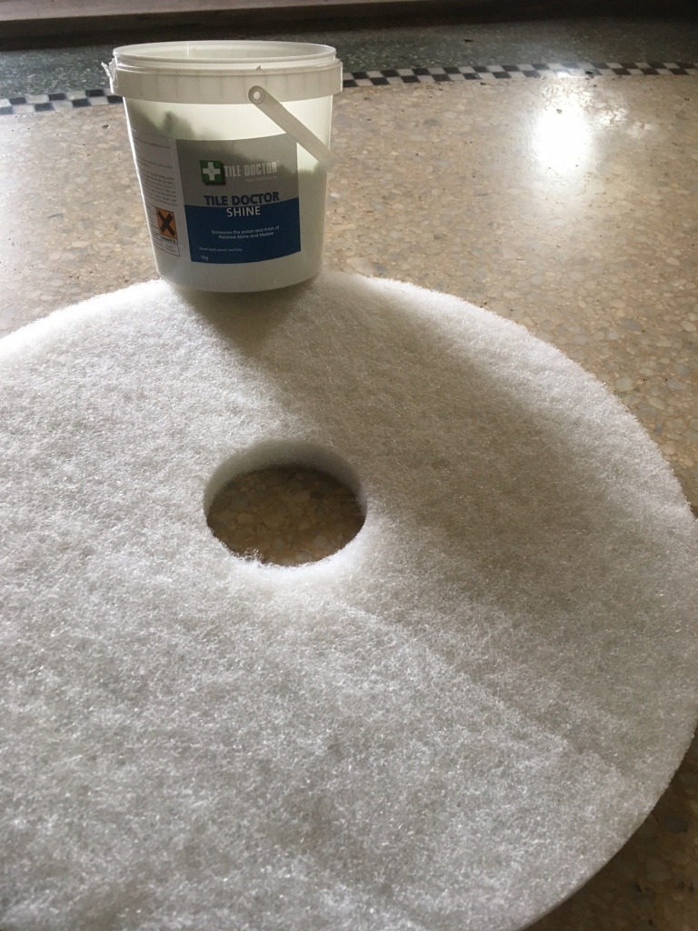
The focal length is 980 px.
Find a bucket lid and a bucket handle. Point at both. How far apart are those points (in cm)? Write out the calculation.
Bucket lid: at (224, 70), depth ≈ 51.2 cm
Bucket handle: at (293, 126), depth ≈ 53.8 cm
Difference across the image ≈ 4.0 cm
Depth difference = 53.8 - 51.2 = 2.6 cm
Distance = sqrt(difference across the image^2 + depth difference^2) = sqrt(4.0^2 + 2.6^2) = 4.8 cm
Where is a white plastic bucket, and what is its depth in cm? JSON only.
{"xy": [231, 156], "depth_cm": 54.5}
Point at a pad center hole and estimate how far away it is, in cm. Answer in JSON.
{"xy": [285, 515], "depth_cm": 53.6}
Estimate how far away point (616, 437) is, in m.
0.560
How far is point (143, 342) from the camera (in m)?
0.586
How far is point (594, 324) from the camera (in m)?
0.680
